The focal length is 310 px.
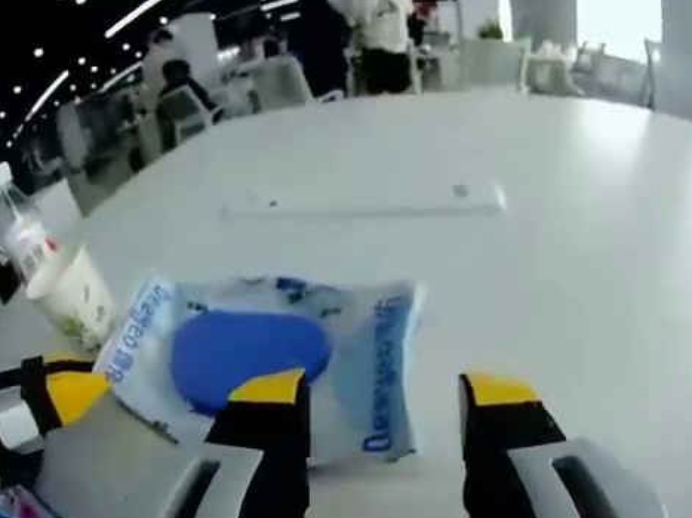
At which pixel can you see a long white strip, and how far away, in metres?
(369,200), 0.303 metres

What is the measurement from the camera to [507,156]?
33.8 centimetres

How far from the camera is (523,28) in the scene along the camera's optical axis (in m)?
3.545

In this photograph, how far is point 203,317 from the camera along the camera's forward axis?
0.199m

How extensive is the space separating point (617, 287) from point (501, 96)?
65.7 cm

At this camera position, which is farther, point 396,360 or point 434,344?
point 434,344

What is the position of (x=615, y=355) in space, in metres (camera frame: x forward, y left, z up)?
(0.121, -0.147, -0.058)

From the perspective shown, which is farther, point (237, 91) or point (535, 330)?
point (237, 91)

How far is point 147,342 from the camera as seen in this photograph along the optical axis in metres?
0.189

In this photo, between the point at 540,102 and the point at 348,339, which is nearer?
the point at 348,339

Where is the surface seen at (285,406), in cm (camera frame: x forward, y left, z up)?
(8.6, 1.9, -4.4)

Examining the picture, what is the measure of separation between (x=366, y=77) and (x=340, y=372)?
2.549 metres

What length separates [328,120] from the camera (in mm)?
612

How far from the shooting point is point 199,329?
0.191m

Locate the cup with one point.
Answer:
[77, 296]

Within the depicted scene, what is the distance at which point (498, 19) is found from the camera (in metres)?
3.487

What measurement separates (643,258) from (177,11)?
5.875 meters

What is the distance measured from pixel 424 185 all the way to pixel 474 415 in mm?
268

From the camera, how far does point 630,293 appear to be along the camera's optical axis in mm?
147
